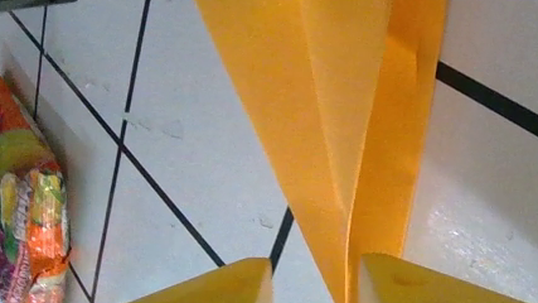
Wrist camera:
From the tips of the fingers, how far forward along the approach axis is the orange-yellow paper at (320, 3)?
2.0 inches

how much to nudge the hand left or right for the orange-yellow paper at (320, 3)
Right by 0.1 inches

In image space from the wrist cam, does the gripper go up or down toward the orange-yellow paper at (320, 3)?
Up

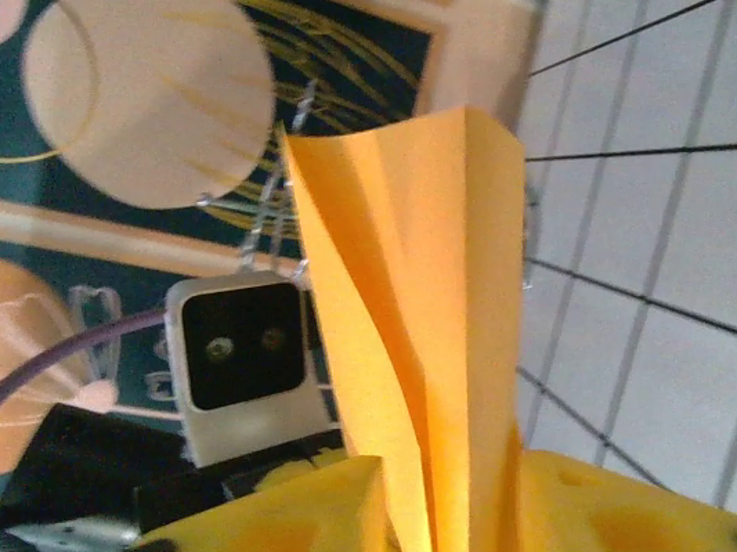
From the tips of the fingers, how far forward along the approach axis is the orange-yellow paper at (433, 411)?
0.5 inches

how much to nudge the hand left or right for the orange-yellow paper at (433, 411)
Left by 0.1 inches

